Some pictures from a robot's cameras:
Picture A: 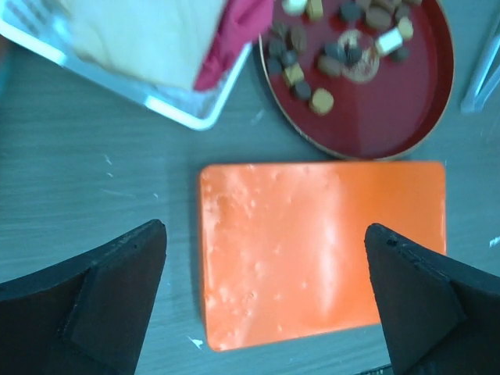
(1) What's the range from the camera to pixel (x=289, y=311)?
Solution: 37.4 cm.
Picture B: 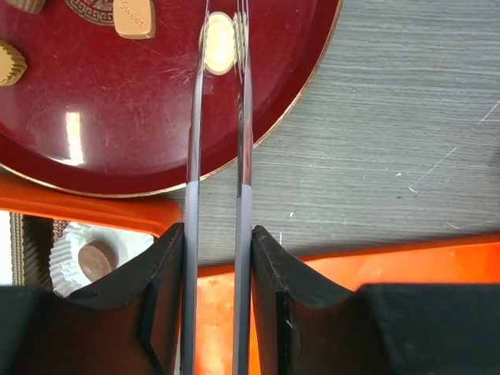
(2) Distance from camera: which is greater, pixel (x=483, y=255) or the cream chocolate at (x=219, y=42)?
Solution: Pixel (x=483, y=255).
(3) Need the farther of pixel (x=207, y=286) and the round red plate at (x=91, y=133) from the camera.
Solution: Pixel (x=207, y=286).
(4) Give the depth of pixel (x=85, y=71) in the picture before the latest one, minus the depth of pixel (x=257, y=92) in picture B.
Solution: 7.4 cm.
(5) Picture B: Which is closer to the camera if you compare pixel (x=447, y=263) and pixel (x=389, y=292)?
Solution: Pixel (x=389, y=292).
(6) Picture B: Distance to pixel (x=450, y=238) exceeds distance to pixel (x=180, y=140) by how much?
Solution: 4.0 cm.
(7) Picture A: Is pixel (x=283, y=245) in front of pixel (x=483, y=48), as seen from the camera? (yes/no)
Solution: Yes.
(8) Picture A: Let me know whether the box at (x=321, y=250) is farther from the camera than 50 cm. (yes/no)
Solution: No.
